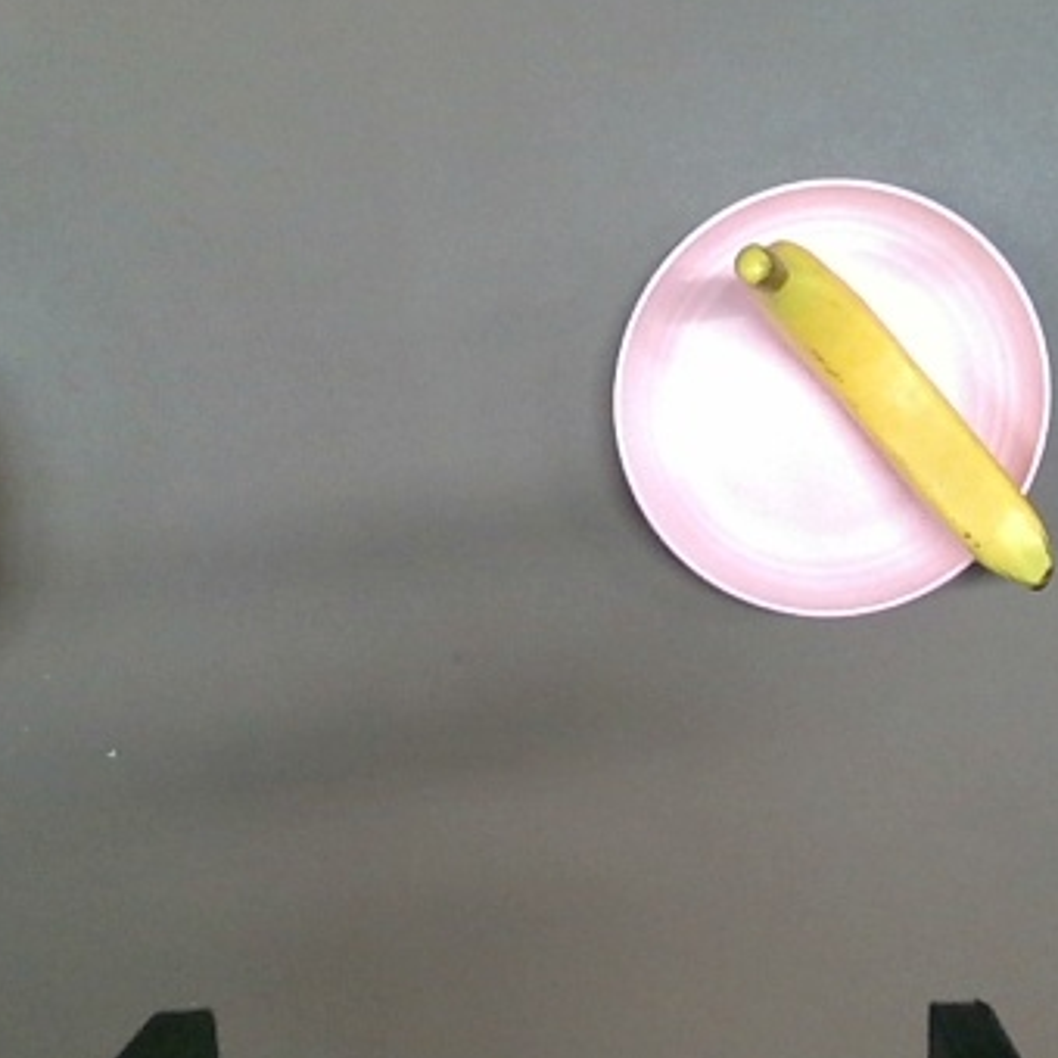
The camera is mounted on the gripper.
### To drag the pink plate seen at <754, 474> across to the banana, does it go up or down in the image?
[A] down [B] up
[B]

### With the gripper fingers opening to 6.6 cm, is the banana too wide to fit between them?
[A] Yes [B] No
[B]

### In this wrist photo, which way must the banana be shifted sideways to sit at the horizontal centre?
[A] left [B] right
[A]

